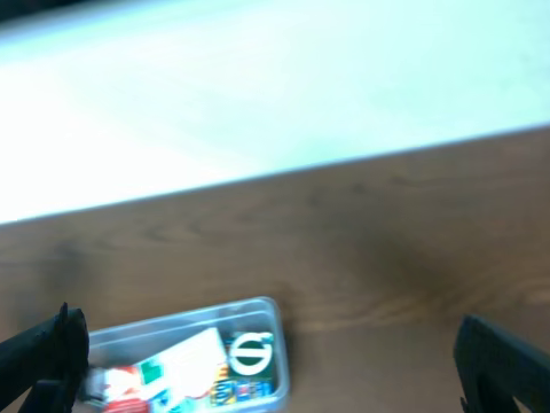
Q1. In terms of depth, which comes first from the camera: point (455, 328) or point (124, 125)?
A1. Point (455, 328) is closest.

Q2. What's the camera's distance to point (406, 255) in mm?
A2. Around 620 mm.

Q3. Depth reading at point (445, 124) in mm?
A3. 713 mm, roughly.

